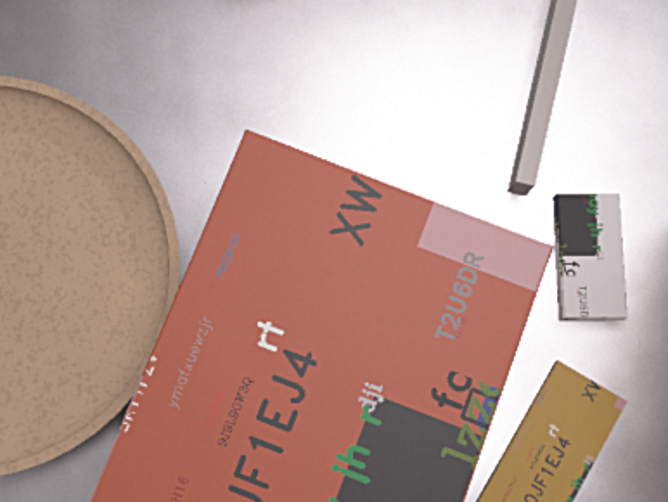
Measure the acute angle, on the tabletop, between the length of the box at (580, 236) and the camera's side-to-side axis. ~89°
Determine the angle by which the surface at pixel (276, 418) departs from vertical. ~90°
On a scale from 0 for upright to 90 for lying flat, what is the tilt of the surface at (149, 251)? ~70°
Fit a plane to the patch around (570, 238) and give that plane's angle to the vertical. ~89°
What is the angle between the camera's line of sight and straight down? ~14°
